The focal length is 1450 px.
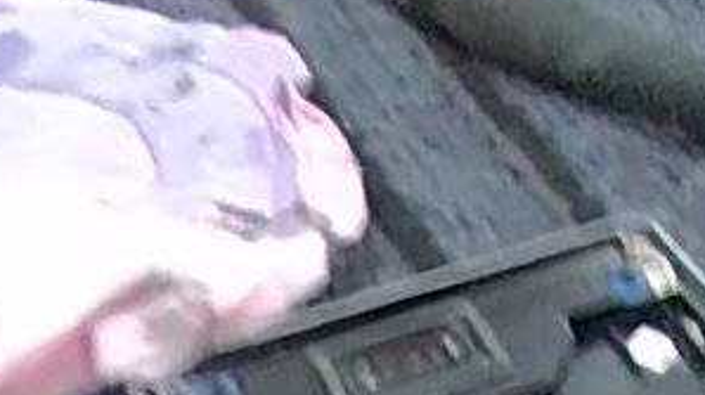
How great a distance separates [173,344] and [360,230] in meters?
0.05

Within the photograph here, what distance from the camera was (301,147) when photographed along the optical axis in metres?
0.29

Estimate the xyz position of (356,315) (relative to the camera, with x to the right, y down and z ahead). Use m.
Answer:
(0.001, 0.020, 0.251)

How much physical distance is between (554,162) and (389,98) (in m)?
0.04

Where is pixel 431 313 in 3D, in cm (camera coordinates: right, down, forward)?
(1.4, 2.0, 25.2)

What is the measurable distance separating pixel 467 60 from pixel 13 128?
0.10 metres

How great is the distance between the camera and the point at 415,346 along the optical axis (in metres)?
0.24

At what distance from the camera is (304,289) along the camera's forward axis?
0.842ft

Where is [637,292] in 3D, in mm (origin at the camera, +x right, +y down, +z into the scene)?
(50, 17, 255)

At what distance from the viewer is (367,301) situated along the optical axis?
0.837ft

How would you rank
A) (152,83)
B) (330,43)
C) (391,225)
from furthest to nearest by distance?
(330,43)
(152,83)
(391,225)

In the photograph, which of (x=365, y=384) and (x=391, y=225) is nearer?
(x=365, y=384)

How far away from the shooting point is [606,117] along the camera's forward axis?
0.31 meters

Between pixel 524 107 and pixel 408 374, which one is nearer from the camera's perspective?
pixel 408 374

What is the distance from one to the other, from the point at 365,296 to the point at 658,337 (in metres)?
0.05

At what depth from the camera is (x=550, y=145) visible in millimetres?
308

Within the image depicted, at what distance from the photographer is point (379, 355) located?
0.800ft

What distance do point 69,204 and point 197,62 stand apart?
5.8 centimetres

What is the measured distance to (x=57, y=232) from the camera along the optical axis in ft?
0.92

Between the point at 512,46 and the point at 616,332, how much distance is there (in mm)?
96

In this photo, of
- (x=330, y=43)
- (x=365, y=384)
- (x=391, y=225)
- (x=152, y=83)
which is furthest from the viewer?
(x=330, y=43)

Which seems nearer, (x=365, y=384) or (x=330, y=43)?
(x=365, y=384)

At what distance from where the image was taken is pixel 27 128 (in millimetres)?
305
